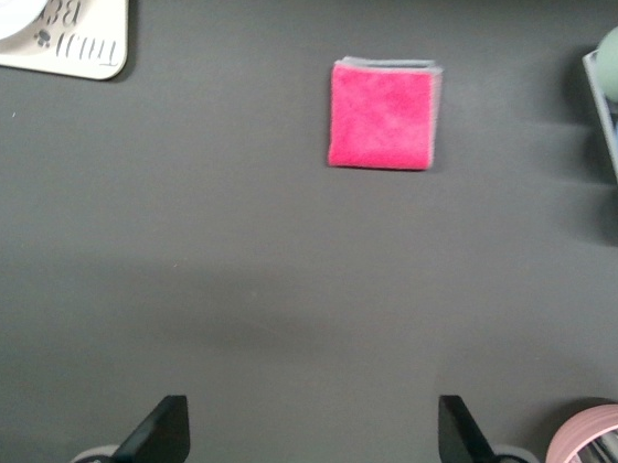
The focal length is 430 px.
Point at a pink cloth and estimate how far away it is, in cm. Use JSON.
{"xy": [385, 100], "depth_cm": 48.7}
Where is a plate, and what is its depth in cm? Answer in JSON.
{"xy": [4, 14], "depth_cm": 50.9}
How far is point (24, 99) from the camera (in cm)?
53.3
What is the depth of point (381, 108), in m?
0.489
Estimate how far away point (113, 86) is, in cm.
52.1
